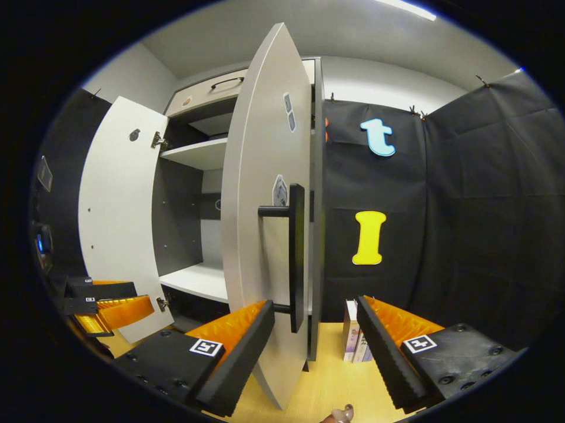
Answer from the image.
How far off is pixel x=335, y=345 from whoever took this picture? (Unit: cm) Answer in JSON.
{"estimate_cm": 52.3}
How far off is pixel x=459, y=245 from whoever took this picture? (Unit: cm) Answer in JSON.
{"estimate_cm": 59.2}
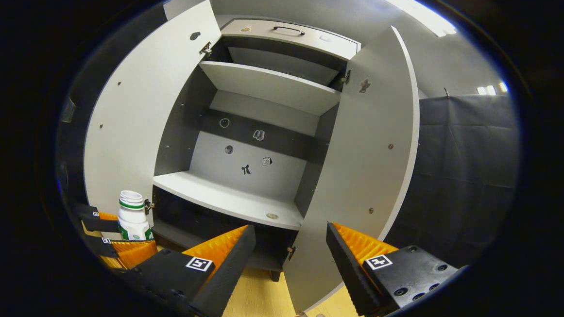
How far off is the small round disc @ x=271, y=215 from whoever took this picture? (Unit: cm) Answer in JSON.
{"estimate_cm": 43.2}
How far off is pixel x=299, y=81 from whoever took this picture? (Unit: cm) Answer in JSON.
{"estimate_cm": 40.4}
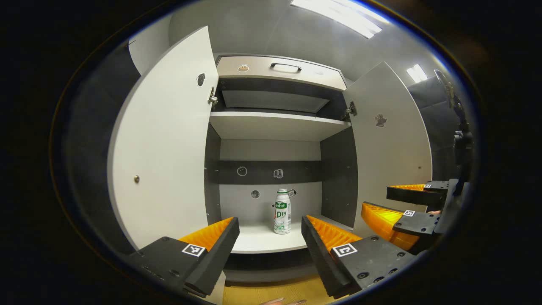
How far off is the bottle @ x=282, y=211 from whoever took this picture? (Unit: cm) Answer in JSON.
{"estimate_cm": 43.3}
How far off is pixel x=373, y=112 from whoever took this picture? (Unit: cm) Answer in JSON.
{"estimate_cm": 30.5}
